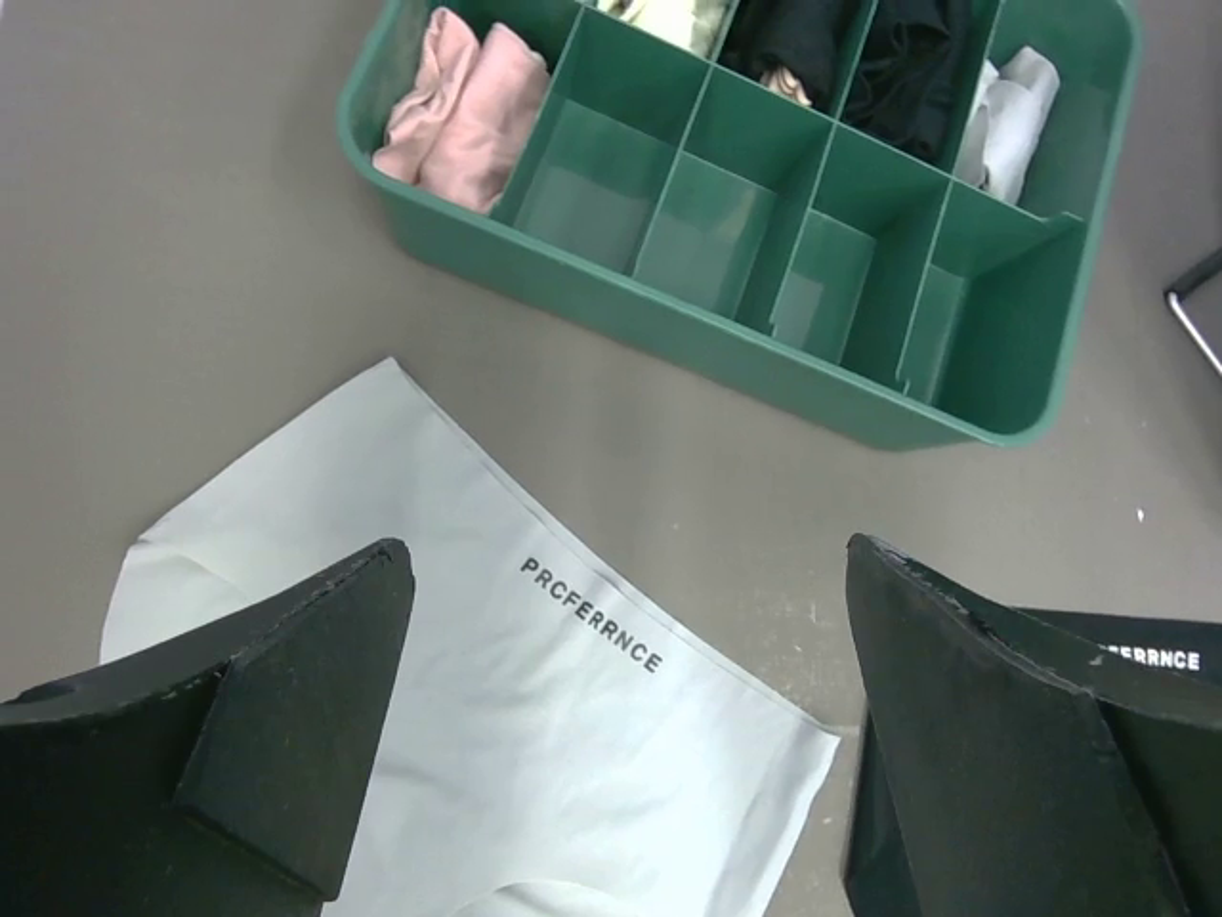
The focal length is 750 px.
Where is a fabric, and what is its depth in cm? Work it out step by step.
Pixel: (482, 142)
Endpoints: (457, 104), (525, 138)
Span in the image = sqrt((525 - 457)^2 + (138 - 104)^2) = 76 px
Actual span: about 3.1 cm
Distance from the camera = focal length * actual span / span in the image = 750 * 3.1 / 76 = 30.6 cm
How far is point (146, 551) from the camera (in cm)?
30.8
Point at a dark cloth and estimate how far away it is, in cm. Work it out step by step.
Pixel: (905, 81)
Endpoints: (863, 54), (971, 88)
Span in the image = sqrt((971 - 863)^2 + (88 - 54)^2) = 113 px
Actual span: about 5.3 cm
Distance from the camera = focal length * actual span / span in the image = 750 * 5.3 / 113 = 35.2 cm
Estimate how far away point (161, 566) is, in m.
0.308
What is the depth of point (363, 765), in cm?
12.2
